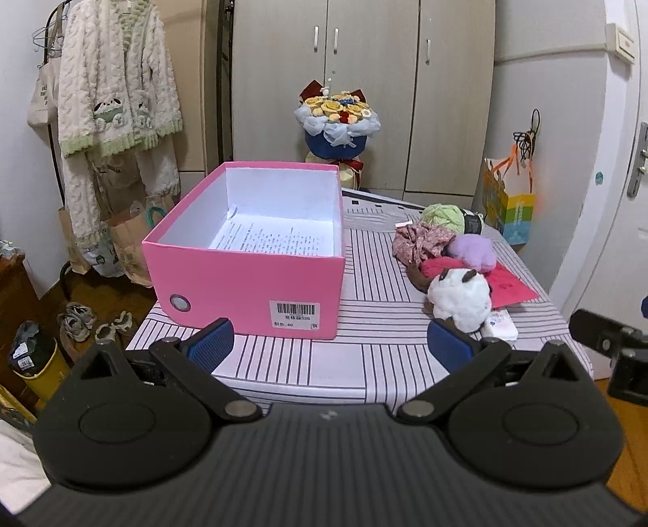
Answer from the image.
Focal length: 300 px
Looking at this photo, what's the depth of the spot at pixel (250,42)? 0.930 metres
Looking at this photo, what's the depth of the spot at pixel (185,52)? 1.005 metres
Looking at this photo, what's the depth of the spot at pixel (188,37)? 0.969 metres
